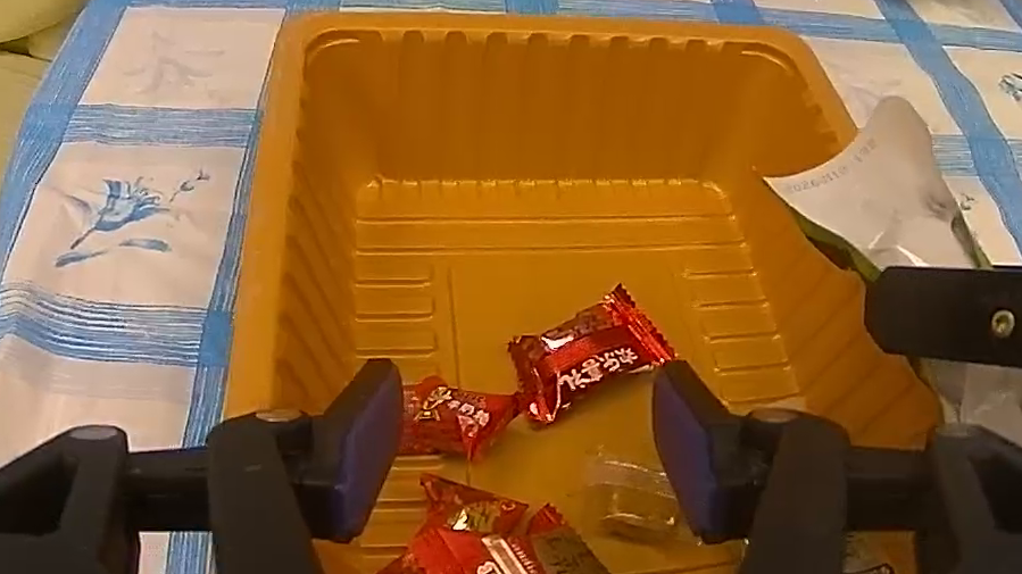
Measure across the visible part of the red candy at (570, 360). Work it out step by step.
True size ~ 5.0 cm
Endpoints: (519, 387), (649, 319)
Apparent size = sqrt((649 - 519)**2 + (387 - 319)**2) = 147 px
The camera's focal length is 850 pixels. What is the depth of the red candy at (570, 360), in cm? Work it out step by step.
Distance = focal length * true size / apparent size = 850 * 5.0 / 147 = 28.9 cm
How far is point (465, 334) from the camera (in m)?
0.301
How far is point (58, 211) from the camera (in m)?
0.310
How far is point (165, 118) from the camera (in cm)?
36.1
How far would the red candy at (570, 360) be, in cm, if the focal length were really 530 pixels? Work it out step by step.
Distance = focal length * true size / apparent size = 530 * 5.0 / 147 = 18.0 cm
